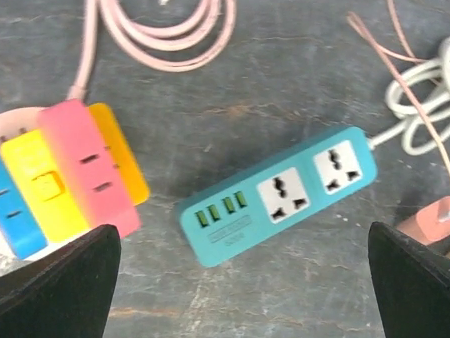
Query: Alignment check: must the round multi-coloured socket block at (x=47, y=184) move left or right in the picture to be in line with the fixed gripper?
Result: Right
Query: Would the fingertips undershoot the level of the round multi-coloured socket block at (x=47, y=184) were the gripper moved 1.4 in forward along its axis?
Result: Yes
